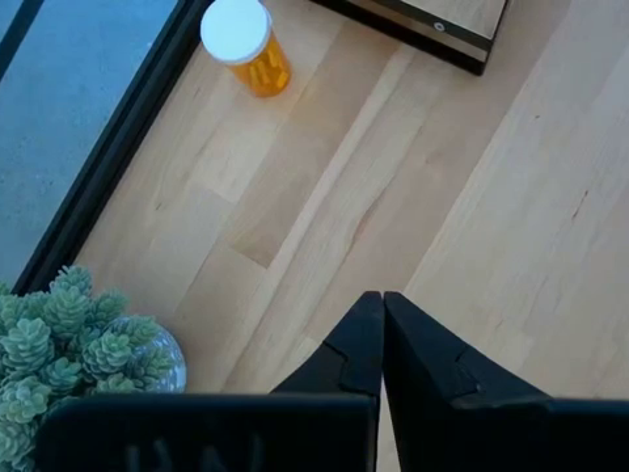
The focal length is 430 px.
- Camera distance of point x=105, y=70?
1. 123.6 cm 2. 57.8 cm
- 1
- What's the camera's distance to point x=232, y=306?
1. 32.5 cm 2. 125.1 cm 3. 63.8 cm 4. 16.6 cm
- 1
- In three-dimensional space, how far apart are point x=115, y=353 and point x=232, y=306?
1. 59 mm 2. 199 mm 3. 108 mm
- 3
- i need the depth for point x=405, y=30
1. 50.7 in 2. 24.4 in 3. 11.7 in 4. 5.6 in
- 3
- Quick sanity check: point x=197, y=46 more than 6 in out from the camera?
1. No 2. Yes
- 2
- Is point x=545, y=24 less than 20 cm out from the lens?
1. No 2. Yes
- 1
